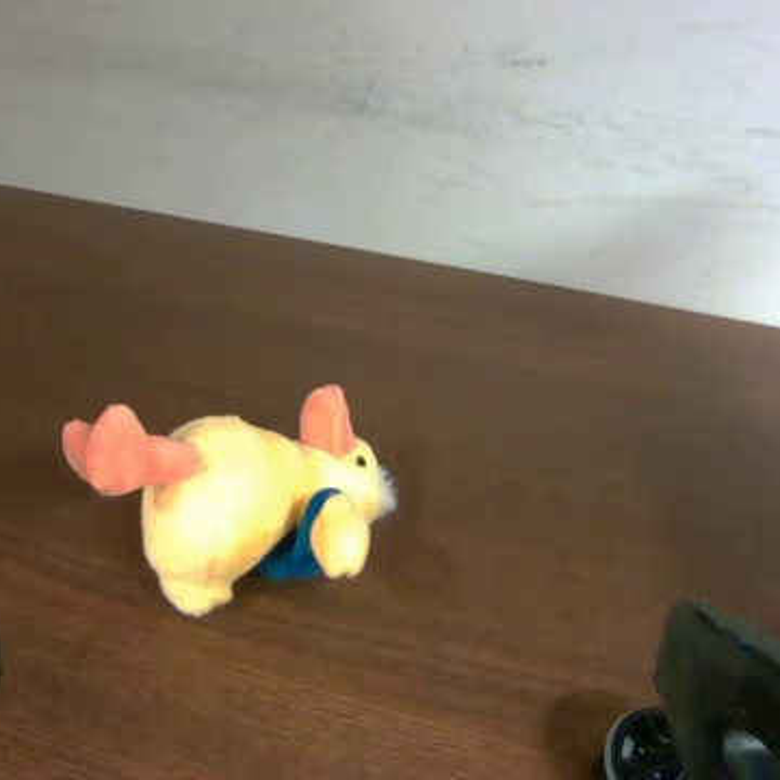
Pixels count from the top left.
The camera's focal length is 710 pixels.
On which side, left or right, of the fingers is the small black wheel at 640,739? Right
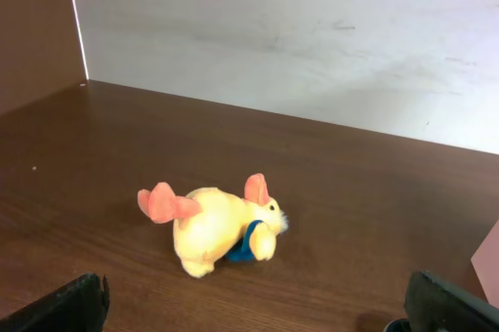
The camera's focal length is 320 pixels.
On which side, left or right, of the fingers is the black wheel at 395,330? Right
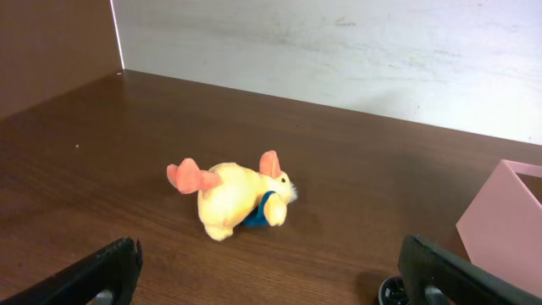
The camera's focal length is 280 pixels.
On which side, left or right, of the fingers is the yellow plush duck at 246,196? Left
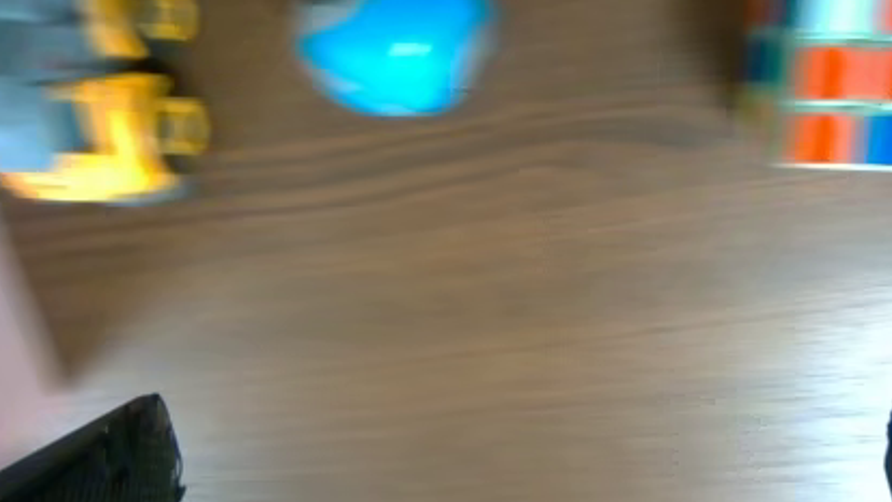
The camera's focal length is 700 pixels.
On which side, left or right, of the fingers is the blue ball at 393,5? Left
